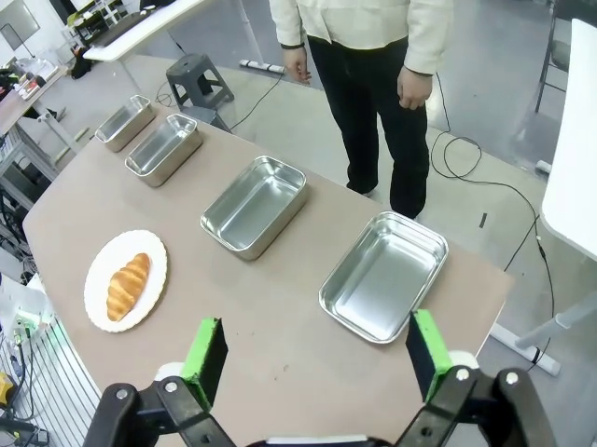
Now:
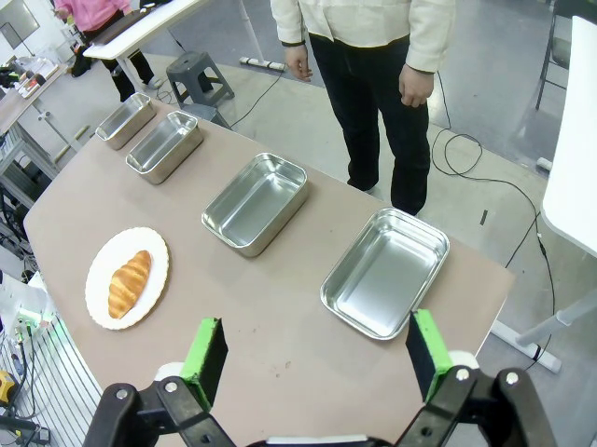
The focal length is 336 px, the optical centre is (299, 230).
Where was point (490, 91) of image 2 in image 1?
[489, 94]
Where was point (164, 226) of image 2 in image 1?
[163, 229]
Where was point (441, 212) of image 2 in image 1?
[440, 215]
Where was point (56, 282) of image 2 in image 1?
[55, 284]
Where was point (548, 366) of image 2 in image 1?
[547, 369]
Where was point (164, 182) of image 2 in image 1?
[163, 184]
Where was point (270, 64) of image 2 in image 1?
[269, 67]
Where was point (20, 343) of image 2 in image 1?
[18, 344]
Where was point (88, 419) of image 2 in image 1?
[87, 422]
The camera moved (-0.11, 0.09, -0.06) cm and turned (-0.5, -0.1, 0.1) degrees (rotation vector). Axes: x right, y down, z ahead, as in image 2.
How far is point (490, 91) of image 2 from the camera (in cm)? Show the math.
Match in image 1: (489, 94)
Lens distortion: too large to triangulate
Depth by eye ≈ 182.4 cm
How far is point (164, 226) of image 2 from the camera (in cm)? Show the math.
Match in image 1: (163, 229)
Lens distortion: too large to triangulate
Depth by eye ≈ 66.9 cm
